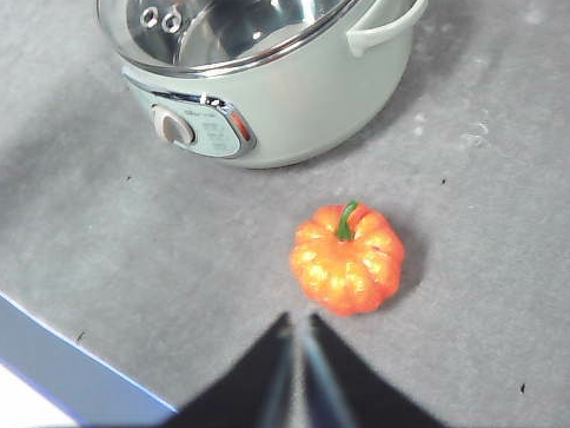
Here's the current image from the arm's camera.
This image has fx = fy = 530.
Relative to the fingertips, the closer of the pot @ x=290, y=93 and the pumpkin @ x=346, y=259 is the pumpkin.
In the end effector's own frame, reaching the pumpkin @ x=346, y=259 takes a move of 1.3 inches right, 3.3 inches down and 8.5 inches forward.
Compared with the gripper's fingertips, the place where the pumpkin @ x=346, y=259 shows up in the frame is higher.
